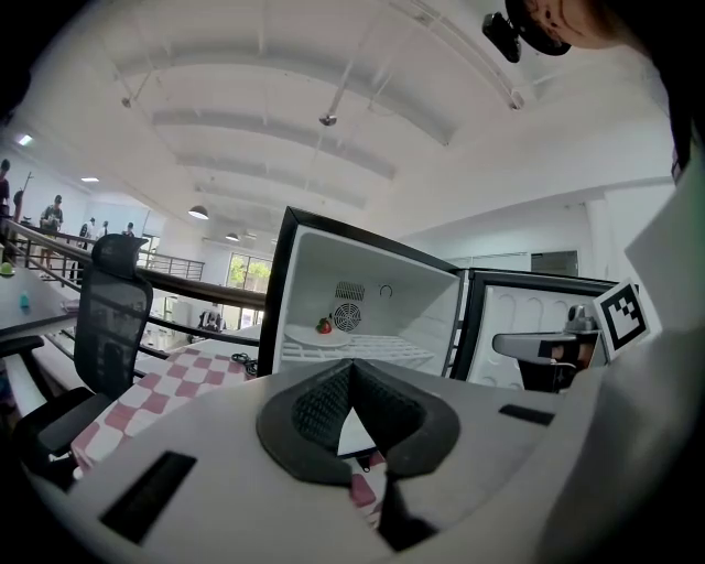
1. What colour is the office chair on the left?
Black.
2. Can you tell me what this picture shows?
A gripper faces a small open fridge holding a red item on a plate, in a bright room with an office chair, a checkered cloth and people in the background.
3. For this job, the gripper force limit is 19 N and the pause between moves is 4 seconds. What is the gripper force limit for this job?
The gripper force limit is 19 N.
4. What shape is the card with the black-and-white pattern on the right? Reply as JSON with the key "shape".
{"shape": "square"}
5. Distance from camera to the plate at <313, 336>: does it exceed 0.1 m? (Y/N)
Y
